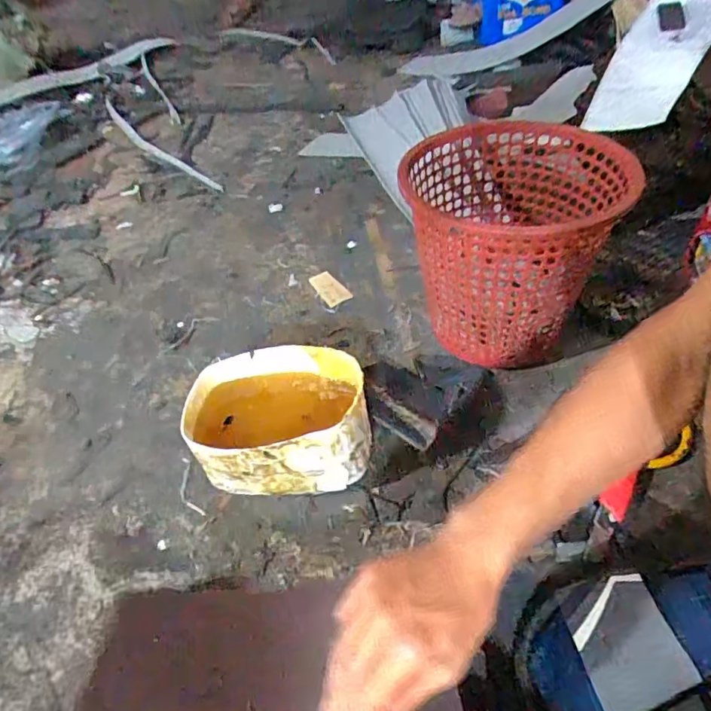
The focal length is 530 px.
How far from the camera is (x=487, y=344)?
25.80 inches

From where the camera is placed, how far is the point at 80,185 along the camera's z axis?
3.991 ft

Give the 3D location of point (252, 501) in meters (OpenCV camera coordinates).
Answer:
(-0.119, 0.169, 0.611)

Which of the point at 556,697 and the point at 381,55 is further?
the point at 381,55

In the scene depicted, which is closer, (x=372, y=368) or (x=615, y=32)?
(x=372, y=368)

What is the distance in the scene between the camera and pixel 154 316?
828 mm

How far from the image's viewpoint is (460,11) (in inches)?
56.88

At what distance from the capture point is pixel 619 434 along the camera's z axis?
390mm

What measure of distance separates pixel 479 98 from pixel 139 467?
1043 mm

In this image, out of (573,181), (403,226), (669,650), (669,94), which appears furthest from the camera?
(403,226)

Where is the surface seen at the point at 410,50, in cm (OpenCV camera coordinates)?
(15.7, -86.4, 149.3)

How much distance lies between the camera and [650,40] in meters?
0.784

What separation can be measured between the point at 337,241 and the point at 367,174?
23.0 cm

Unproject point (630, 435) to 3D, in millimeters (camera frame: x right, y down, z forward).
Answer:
(202, 59, 389)

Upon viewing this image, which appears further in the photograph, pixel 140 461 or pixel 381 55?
pixel 381 55

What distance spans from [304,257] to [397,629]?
68.4 centimetres

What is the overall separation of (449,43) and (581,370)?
1.169 meters

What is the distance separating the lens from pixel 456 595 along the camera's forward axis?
1.133 ft

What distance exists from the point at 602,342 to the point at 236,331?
526 millimetres

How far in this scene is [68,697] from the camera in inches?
19.95

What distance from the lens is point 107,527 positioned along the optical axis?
1.993 feet

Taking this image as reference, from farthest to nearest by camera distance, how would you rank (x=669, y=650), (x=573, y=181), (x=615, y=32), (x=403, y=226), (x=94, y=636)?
(x=615, y=32) > (x=403, y=226) > (x=573, y=181) > (x=94, y=636) > (x=669, y=650)

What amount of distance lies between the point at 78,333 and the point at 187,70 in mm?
1034
